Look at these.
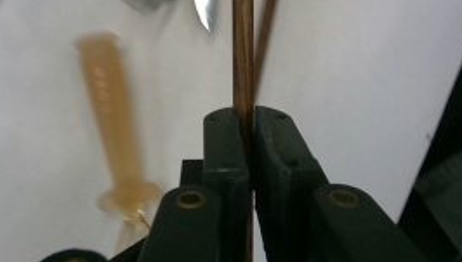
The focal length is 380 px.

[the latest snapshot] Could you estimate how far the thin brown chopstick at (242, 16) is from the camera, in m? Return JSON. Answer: {"value_m": 0.088}
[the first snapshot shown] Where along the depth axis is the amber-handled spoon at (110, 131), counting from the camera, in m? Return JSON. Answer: {"value_m": 0.165}
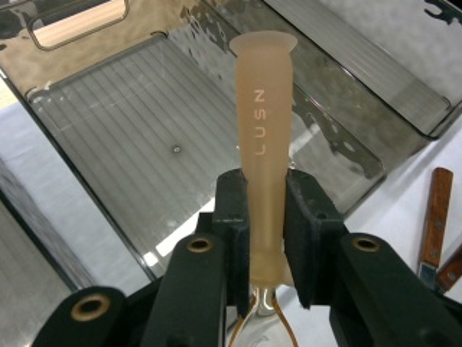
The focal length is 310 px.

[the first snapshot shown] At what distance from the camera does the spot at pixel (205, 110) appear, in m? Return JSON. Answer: {"value_m": 0.183}
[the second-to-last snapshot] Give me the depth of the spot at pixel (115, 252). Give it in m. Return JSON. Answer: {"value_m": 0.170}
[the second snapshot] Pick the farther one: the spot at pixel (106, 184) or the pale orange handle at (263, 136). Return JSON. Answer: {"value": "spot at pixel (106, 184)"}
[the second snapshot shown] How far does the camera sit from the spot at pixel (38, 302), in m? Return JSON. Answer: {"value_m": 0.209}
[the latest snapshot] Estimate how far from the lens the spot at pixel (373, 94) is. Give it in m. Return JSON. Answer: {"value_m": 0.226}
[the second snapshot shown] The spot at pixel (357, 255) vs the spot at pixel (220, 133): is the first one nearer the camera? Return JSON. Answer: {"value": true}
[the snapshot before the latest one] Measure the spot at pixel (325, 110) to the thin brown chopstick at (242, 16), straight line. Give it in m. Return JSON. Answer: {"value_m": 0.110}
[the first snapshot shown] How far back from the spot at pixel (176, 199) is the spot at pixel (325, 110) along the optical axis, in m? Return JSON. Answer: {"value_m": 0.116}
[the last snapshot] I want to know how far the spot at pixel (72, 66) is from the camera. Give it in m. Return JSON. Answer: {"value_m": 0.291}
